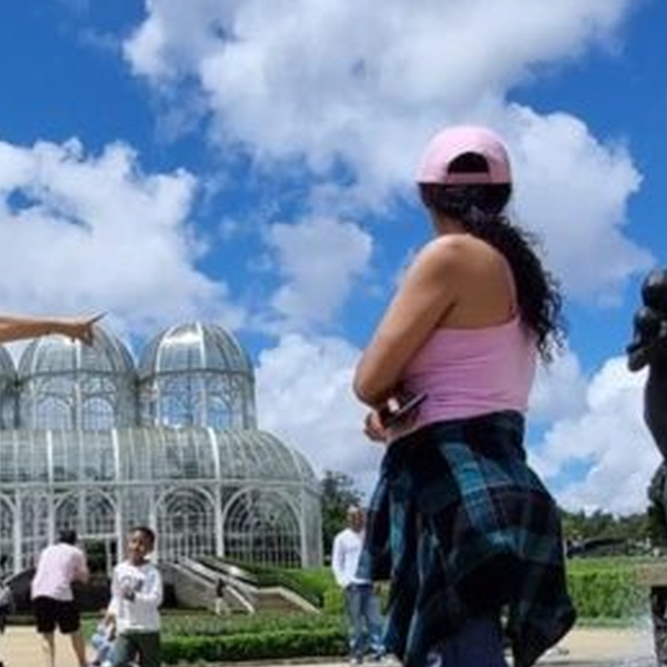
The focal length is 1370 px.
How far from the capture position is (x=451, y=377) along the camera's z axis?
3018 millimetres

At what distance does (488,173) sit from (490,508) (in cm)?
79

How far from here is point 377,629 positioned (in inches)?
521

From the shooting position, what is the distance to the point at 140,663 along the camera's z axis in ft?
29.9

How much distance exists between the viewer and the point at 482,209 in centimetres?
320

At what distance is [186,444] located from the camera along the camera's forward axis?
158 ft

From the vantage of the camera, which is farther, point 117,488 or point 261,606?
point 117,488

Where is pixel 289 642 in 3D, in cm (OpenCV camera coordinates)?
(-53, 377, 1652)

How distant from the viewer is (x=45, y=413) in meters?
50.1

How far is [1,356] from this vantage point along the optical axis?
168ft

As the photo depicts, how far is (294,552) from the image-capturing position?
160 ft

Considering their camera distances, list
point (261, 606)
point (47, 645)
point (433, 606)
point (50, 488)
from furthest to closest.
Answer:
point (50, 488), point (261, 606), point (47, 645), point (433, 606)

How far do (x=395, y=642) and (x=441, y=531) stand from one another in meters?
0.35

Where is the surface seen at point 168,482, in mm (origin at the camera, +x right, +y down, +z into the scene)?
(-5726, 5196, 47123)

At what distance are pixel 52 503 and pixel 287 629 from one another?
30812mm

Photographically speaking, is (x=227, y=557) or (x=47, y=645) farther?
(x=227, y=557)

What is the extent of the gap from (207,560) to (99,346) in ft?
37.5

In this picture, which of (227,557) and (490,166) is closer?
(490,166)

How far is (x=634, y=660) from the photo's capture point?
30.0 feet

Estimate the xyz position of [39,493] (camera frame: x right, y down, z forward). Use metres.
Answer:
(-10.14, 5.52, 46.54)

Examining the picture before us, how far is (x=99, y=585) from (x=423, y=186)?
1350 inches

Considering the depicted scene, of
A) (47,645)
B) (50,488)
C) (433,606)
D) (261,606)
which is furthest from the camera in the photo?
(50,488)

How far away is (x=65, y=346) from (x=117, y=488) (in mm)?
6960
